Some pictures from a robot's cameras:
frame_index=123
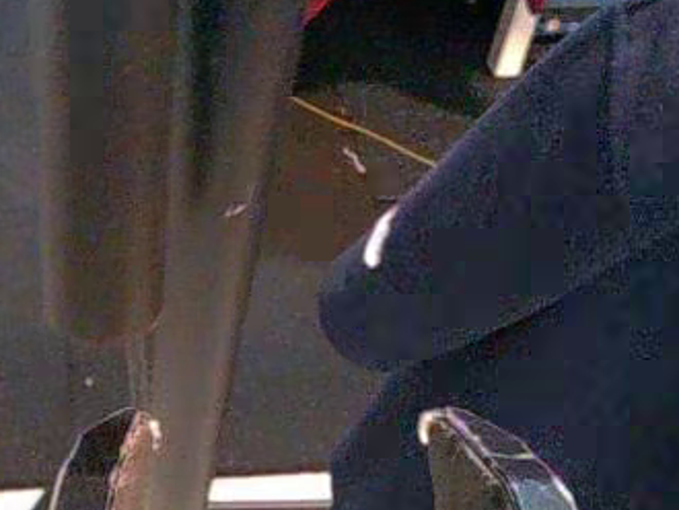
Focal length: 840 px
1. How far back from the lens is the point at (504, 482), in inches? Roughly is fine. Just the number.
3
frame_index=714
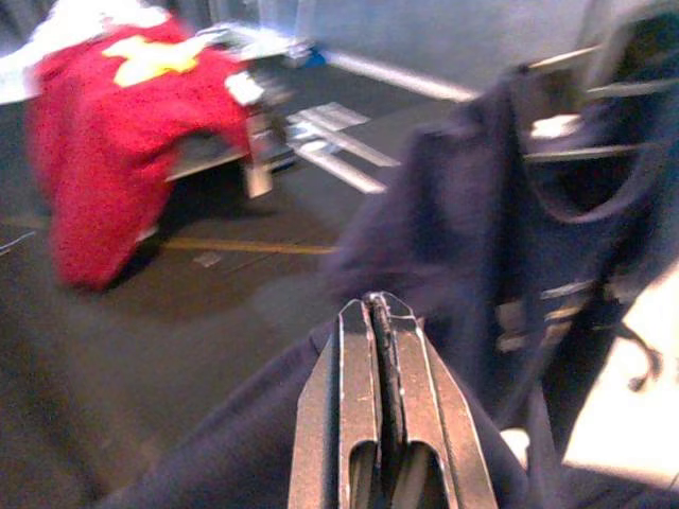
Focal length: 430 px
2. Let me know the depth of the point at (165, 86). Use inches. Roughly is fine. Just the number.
44
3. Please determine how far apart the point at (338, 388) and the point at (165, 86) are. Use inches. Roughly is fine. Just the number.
49
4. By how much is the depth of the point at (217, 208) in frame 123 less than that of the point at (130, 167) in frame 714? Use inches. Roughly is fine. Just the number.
37
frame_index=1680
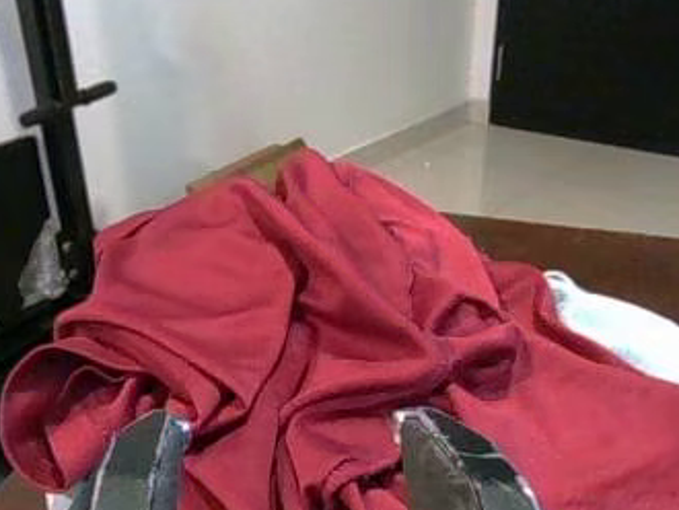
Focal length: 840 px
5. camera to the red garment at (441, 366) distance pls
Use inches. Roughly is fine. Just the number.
11
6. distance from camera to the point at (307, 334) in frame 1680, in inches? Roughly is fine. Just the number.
13
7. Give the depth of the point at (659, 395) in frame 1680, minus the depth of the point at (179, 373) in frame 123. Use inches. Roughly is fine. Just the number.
7
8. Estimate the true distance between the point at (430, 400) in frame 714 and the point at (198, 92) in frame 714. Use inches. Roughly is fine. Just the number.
48
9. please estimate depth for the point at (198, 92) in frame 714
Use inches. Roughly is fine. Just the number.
45
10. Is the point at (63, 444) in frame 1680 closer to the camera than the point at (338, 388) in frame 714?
no
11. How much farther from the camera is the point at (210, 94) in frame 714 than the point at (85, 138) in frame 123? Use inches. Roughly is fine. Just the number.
41
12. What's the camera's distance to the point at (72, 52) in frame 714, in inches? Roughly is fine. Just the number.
50
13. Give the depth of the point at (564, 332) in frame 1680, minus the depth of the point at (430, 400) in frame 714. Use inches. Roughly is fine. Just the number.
11
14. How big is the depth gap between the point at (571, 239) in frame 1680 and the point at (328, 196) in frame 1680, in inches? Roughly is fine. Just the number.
15
